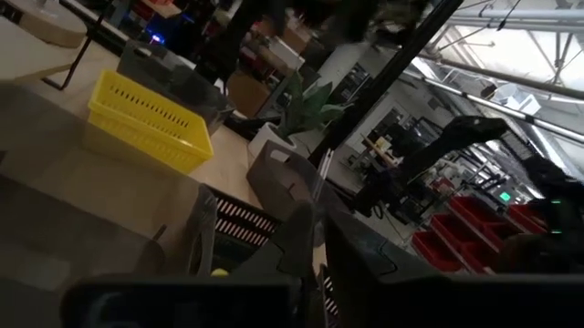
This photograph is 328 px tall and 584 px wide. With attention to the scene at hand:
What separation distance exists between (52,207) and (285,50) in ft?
7.586

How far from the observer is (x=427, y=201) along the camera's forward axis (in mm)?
3626

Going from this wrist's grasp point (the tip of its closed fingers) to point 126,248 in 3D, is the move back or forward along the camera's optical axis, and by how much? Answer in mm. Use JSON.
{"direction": "forward", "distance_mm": 169}

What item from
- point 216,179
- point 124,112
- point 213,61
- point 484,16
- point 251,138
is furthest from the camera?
point 484,16

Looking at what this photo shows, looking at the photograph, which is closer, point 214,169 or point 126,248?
point 126,248

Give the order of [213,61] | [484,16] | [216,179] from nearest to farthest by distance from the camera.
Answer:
[216,179] < [213,61] < [484,16]

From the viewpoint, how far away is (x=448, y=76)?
4.154 metres

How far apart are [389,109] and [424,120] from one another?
19.50 inches

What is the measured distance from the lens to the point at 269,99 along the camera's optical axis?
8.381ft

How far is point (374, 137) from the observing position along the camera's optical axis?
4.026 metres

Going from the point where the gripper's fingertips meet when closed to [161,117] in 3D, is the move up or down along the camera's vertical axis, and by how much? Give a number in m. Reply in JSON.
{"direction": "up", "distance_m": 0.094}

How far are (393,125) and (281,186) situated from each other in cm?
379.8

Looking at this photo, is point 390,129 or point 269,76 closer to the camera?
point 269,76

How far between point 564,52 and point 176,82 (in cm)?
395.0

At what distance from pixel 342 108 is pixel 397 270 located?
635 mm

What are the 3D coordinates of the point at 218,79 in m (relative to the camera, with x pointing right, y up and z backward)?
(-0.179, 0.206, -0.696)

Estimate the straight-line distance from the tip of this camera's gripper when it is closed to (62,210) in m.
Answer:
0.269

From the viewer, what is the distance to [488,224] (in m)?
3.146

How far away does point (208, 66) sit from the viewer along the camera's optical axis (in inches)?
26.22

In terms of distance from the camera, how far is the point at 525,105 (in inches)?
146.79

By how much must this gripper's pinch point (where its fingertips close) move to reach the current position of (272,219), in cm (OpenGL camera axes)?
(-4.1, -5.3, -29.8)

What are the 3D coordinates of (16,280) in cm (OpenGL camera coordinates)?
(-19.0, -7.8, -20.1)

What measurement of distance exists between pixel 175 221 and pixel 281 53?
2239 millimetres

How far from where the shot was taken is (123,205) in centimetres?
31.9

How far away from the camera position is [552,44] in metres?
3.070

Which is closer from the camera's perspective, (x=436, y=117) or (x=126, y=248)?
(x=126, y=248)

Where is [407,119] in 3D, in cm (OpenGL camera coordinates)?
(153.4, 63.9, -400.2)
